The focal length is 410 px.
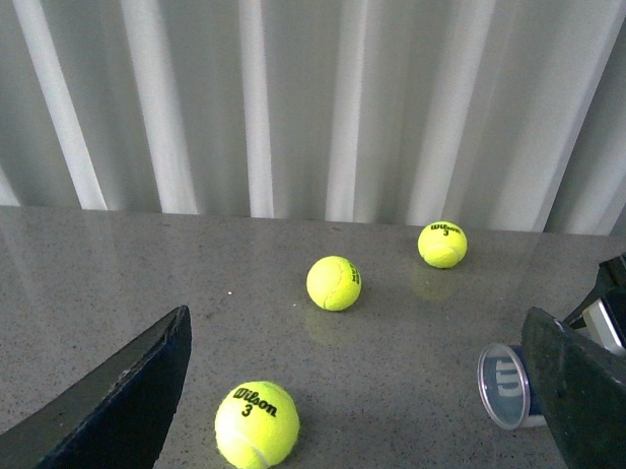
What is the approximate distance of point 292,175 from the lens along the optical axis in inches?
26.64

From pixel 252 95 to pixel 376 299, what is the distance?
1.120 ft

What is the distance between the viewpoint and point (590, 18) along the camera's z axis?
531mm

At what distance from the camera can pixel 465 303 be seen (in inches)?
21.01

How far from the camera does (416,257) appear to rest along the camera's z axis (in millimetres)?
623

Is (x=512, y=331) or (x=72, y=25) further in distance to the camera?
(x=72, y=25)

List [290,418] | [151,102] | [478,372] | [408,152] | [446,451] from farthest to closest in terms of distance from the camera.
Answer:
[408,152] → [151,102] → [478,372] → [446,451] → [290,418]

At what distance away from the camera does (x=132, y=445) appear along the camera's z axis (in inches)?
2.94

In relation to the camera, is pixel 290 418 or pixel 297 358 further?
pixel 297 358

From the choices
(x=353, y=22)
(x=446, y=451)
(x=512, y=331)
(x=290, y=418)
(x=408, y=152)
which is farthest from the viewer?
(x=408, y=152)

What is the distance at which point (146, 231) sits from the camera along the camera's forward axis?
64.1 centimetres

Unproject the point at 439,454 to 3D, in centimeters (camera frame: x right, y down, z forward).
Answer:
(11.1, 19.3, 35.0)

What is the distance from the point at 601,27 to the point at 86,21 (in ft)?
2.289

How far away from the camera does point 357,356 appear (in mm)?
441

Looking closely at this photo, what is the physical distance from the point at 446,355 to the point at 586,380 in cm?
40.0

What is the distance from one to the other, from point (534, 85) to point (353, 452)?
22.13 inches

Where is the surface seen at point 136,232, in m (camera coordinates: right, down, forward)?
(-0.277, -0.002, 0.637)

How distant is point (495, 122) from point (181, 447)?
1.994 ft

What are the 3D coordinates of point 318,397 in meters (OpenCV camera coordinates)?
(0.005, 0.159, 0.393)

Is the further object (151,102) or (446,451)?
(151,102)

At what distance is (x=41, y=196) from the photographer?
723mm

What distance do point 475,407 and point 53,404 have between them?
0.409 meters

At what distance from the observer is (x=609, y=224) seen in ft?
2.337
